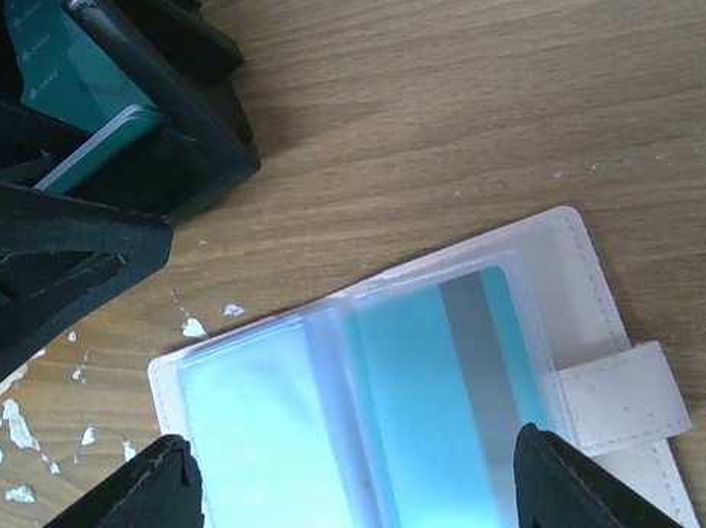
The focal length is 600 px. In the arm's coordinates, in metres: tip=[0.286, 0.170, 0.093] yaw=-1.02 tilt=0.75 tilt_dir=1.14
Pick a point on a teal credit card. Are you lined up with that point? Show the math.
Teal credit card: at (449, 394)
Spot straight below the gripper: (479, 419)
Gap right in the image ~ -0.008 m
Gap up in the image ~ 0.006 m
Image right, in the arm's axes = (cos(yaw), sin(yaw)) = (cos(-1.02), sin(-1.02)) = (0.523, -0.852)
Image up, in the arm's axes = (-sin(yaw), cos(yaw)) = (0.852, 0.523)
Move = gap right * image right + gap up * image up = -0.008 * (0.523, -0.852) + 0.006 * (0.852, 0.523) = (0.001, 0.010) m
Goal = tip + move = (0.286, 0.170) + (0.001, 0.010) = (0.287, 0.180) m
Length of the move = sqrt(0.001**2 + 0.010**2) = 0.010 m
Lined up (within 0.02 m)? 0.010 < 0.02, so yes
